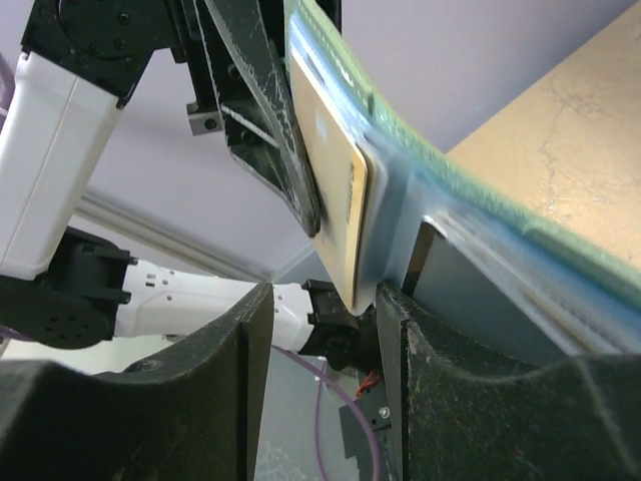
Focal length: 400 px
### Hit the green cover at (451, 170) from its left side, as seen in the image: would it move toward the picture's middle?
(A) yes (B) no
B

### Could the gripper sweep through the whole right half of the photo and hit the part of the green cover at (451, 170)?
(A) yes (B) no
A

